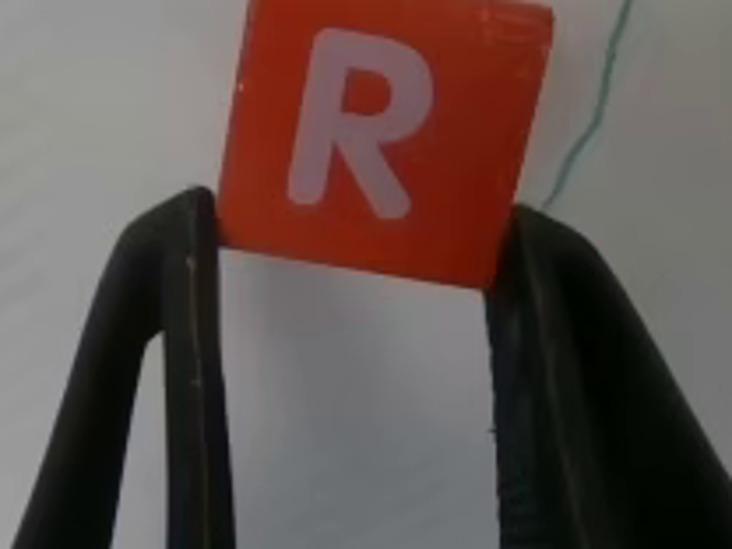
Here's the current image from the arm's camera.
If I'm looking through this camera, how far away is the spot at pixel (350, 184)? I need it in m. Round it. 0.11 m
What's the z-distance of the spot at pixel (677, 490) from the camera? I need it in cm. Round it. 9 cm
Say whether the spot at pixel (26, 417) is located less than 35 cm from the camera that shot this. yes
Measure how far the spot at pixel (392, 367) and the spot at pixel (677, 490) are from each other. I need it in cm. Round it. 7 cm
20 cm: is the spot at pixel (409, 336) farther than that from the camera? no
